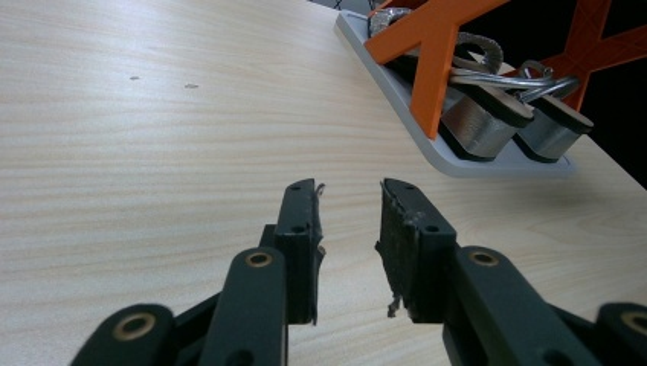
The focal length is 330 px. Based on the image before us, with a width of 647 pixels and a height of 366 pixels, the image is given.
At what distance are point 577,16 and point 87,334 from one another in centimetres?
51.4

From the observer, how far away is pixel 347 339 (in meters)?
0.15

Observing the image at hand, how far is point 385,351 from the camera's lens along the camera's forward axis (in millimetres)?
156

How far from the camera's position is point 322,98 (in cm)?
27.6

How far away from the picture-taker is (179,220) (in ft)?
0.51

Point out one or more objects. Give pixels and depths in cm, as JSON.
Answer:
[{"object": "sandals", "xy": [495, 115], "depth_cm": 26.1}]

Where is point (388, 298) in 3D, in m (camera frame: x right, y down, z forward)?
(0.034, 0.061, 0.176)

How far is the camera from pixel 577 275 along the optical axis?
0.872ft

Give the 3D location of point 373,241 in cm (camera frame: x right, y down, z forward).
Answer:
(2.9, 3.5, 19.7)

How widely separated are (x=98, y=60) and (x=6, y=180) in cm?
9.7

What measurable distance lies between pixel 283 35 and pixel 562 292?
321mm

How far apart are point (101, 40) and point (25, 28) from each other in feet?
0.12

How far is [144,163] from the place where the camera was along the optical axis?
0.548ft

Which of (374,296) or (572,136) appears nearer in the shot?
(374,296)

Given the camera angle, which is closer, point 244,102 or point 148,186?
point 148,186

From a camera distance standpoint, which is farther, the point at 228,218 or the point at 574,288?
the point at 574,288

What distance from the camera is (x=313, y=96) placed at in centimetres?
27.2

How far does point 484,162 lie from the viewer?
0.30m
